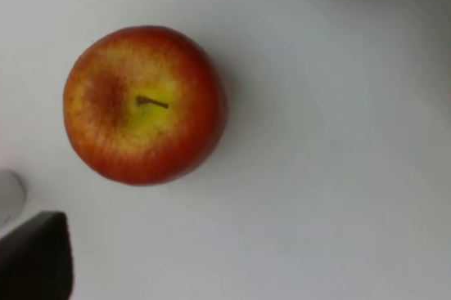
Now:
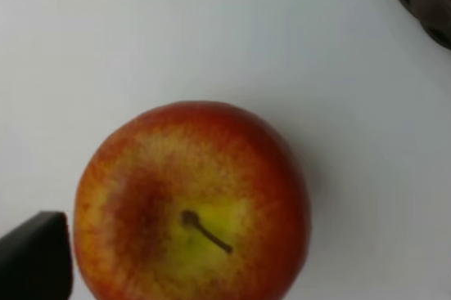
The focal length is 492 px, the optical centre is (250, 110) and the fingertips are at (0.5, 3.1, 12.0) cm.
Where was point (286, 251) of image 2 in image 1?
[205, 109]
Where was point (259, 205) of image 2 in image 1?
[184, 83]
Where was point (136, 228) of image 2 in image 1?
[106, 108]
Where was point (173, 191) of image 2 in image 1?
[128, 83]
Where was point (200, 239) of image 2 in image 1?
[149, 110]
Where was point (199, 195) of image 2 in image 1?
[145, 83]
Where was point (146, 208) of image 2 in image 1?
[111, 95]
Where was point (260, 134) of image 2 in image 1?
[181, 40]
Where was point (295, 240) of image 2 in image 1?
[210, 103]
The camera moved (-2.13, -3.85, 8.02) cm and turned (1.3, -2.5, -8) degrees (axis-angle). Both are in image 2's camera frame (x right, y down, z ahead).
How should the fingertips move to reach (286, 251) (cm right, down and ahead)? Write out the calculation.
Same point in image 1: (205, 109)
Lens distortion: small
With the camera's turn undone = (205, 109) rotated by (-1.3, 2.5, 8) degrees = (226, 115)
Shift in y = 115 − 251 = -136 px
Pixels from centre = 115 − 110 = 5 px
Depth = (focal length × move down − pixels from centre × move ahead) ÷ shift = (492 × (-3.85) − 5 × 8.02) ÷ (-136) = (-1894.2 − 40.1) ÷ (-136) = -1934.3 ÷ (-136) = 14.2 cm
Right of the camera = (x − centre x) × depth ÷ focal length = (286 − 250) × 14.2 ÷ 492 = 1.0 cm
Down from the camera = (y − centre y) × depth ÷ focal length = (251 − 110) × 14.2 ÷ 492 = 4.1 cm
From the fingertips = (right, down, depth) − fingertips = (1.0, 4.1, 14.2) − (0.5, 3.1, 12.0) = (0.5, 1.0, 2.2) cm
Between the fingers? no
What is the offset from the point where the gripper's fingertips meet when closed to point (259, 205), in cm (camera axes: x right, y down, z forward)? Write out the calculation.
Same point in image 1: (184, 83)
Lens distortion: small
With the camera's turn undone = (184, 83) rotated by (-1.3, 2.5, 8) degrees = (209, 87)
Shift in y = 87 − 205 = -118 px
Pixels from centre = 87 − 110 = -23 px
Depth = (focal length × move down − pixels from centre × move ahead) ÷ shift = (492 × (-3.85) − (-23) × 8.02) ÷ (-118) = (-1894.2 − (-184.46)) ÷ (-118) = -1709.74 ÷ (-118) = 14.5 cm
Right of the camera = (x − centre x) × depth ÷ focal length = (259 − 250) × 14.5 ÷ 492 = 0.3 cm
Down from the camera = (y − centre y) × depth ÷ focal length = (205 − 110) × 14.5 ÷ 492 = 2.8 cm
From the fingertips = (right, down, depth) − fingertips = (0.3, 2.8, 14.5) − (0.5, 3.1, 12.0) = (-0.2, -0.3, 2.5) cm
Between the fingers? no
